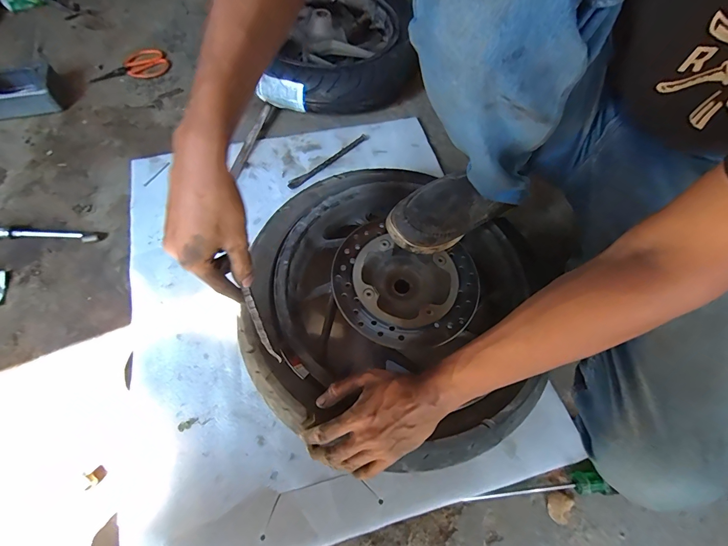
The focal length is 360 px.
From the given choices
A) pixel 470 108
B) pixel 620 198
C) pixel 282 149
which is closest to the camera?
pixel 470 108

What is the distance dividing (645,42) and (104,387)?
81.3 cm

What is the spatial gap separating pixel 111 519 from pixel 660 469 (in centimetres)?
64.4

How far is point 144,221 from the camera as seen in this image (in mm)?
684

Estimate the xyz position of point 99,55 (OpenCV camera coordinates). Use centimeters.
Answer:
(-65.8, -54.1, 89.0)

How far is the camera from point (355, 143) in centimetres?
78.5

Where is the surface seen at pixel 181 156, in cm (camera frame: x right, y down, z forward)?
(-15.6, -9.9, 30.5)

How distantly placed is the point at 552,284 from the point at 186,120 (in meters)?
0.354

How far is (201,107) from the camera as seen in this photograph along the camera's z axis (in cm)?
29.8

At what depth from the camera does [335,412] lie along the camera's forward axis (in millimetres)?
438

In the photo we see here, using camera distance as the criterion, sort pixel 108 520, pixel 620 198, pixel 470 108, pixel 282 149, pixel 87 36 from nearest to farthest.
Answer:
pixel 470 108 < pixel 620 198 < pixel 108 520 < pixel 282 149 < pixel 87 36

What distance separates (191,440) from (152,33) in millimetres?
1042

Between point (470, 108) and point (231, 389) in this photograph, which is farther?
point (231, 389)

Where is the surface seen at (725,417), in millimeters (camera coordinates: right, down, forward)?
(311, 125, 307)

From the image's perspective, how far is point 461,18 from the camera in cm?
20.9

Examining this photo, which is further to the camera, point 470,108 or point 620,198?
point 620,198

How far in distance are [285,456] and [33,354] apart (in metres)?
0.444

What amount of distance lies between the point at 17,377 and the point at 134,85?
0.686m

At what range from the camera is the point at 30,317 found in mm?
599

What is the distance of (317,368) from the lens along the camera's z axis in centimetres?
46.5

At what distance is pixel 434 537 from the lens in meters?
0.489

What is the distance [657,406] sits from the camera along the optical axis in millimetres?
309
